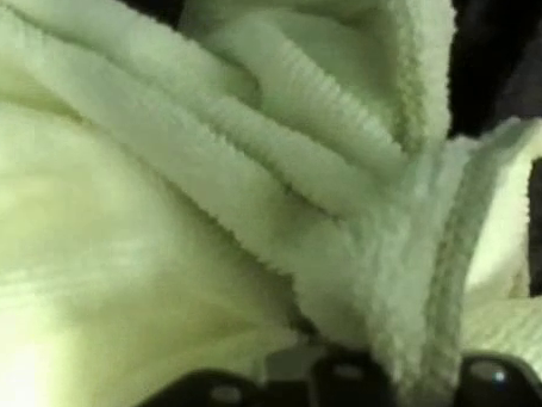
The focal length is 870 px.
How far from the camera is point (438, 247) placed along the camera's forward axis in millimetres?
138

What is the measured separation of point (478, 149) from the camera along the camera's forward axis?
14.9cm

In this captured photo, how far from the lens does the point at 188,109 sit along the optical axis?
0.482ft

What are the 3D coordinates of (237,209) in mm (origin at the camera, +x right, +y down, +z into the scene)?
(-6, 1, 143)

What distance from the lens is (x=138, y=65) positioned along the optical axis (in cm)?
14.9

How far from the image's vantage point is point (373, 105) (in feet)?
0.495

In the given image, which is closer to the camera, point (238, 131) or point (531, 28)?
point (238, 131)

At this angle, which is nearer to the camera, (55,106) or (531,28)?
(55,106)

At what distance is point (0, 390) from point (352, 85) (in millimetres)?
80

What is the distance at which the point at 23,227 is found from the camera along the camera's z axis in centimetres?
14.7

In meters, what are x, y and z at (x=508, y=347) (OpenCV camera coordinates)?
(0.039, 0.024, 0.148)

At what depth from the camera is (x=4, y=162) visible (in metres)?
0.144

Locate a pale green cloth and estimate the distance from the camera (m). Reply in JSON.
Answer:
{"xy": [17, 137], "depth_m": 0.143}

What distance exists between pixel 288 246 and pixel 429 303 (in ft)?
0.078

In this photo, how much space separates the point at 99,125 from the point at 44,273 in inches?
1.06

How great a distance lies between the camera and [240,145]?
14.7 cm

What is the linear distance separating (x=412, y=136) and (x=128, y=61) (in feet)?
0.163

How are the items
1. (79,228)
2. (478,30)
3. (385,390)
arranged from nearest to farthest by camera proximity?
(385,390) → (79,228) → (478,30)
